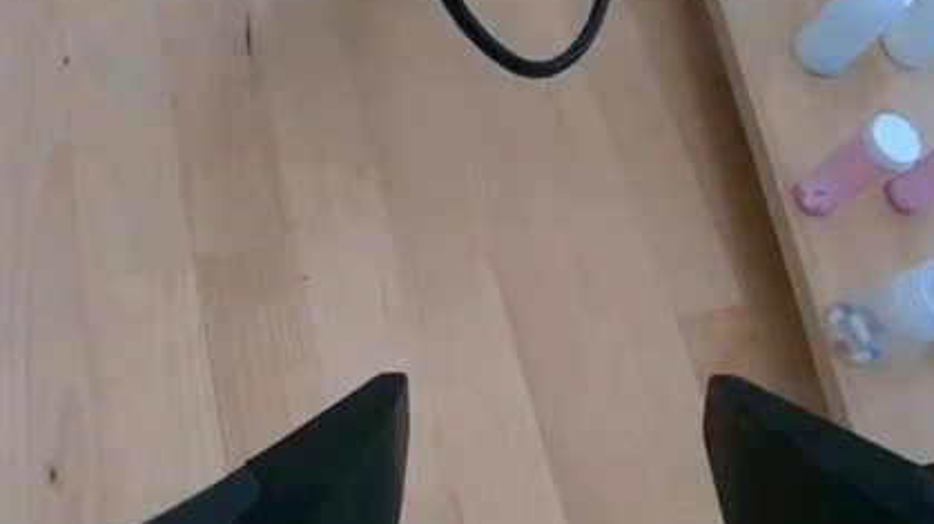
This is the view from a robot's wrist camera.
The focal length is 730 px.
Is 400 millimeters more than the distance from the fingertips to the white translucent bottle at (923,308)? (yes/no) yes
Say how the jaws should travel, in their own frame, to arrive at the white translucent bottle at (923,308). 171 millimeters right, then 67 millimeters down, then 192 millimeters forward
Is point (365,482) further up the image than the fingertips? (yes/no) no
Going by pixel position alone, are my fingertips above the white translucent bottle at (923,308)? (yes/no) no
